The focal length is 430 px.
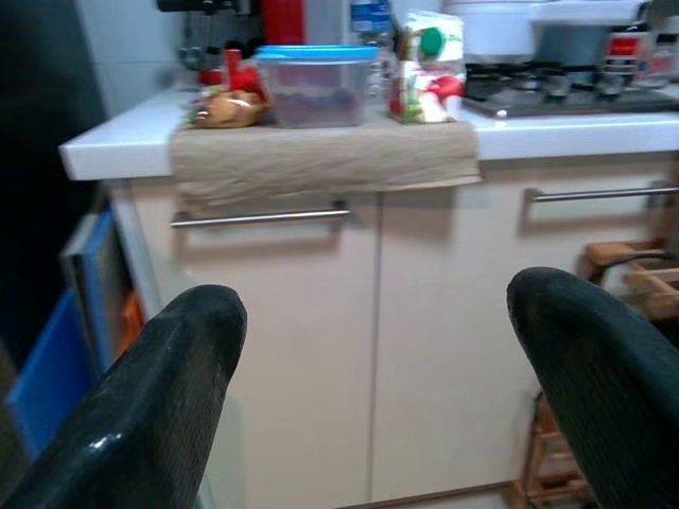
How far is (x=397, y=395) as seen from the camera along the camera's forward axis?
2.287 feet

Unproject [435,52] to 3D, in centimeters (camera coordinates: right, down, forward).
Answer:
(10.3, -22.4, 47.6)

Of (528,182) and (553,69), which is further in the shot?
(553,69)

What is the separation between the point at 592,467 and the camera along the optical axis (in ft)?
0.240

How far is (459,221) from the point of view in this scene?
1.810 feet

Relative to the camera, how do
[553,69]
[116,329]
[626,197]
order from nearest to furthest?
[116,329] → [626,197] → [553,69]

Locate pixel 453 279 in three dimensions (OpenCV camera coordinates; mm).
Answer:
(153, 32, 597)

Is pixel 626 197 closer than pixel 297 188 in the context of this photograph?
No

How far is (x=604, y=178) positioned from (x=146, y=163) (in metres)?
0.550

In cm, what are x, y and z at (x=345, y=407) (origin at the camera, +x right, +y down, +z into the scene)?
(0.6, 24.1, 69.3)

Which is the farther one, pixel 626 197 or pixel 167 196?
pixel 626 197

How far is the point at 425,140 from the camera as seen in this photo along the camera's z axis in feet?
1.541

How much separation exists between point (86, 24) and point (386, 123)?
0.709 metres

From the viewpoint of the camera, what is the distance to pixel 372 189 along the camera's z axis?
48.4cm

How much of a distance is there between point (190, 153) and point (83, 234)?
0.439 ft

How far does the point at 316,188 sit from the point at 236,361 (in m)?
0.393

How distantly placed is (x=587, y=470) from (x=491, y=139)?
18.64 inches

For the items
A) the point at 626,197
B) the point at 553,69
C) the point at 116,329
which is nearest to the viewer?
the point at 116,329

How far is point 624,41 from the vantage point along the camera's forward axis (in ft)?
2.555

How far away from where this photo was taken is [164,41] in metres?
0.878

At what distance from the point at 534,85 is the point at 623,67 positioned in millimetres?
262

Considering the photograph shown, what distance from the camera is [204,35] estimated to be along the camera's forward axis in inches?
31.44

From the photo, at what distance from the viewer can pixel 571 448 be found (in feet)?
0.262
